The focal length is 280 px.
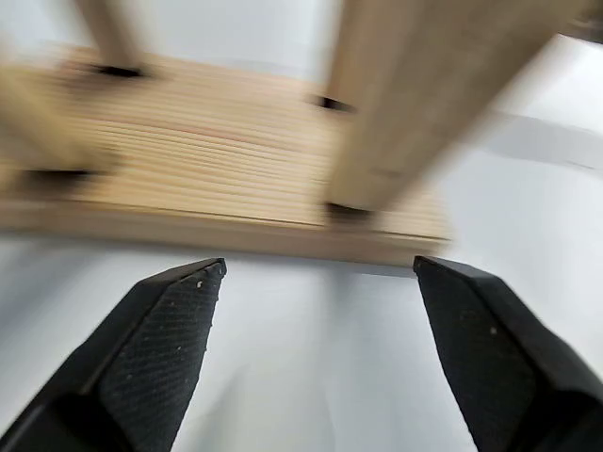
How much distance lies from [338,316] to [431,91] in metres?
0.097

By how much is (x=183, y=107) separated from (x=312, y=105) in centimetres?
8.1

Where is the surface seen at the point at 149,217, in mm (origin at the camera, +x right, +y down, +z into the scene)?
(-74, -13, 131)

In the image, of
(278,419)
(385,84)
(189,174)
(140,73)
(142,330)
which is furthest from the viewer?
(140,73)

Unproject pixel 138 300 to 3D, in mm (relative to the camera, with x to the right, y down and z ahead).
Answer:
(-38, 12, 62)

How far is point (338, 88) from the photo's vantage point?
0.583ft

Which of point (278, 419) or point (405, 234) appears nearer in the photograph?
point (278, 419)

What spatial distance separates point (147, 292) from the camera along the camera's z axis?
65 millimetres

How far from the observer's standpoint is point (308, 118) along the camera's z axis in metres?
0.185

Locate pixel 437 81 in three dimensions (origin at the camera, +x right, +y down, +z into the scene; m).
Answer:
(0.033, -0.043, 0.075)

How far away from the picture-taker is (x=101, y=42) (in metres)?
0.160

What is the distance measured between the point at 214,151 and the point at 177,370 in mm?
119

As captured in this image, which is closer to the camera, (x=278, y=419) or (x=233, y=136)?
(x=278, y=419)

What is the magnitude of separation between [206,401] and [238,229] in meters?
0.073

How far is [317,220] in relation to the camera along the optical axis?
0.139 m

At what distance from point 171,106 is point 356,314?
159 mm

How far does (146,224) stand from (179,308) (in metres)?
0.082

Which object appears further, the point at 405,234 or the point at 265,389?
the point at 405,234

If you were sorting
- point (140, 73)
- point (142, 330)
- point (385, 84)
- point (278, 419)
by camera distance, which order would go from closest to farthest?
point (142, 330) → point (385, 84) → point (278, 419) → point (140, 73)

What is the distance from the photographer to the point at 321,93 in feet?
0.621

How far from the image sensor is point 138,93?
0.171 metres

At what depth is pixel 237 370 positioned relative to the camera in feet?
0.383

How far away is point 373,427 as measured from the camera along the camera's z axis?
0.371 feet
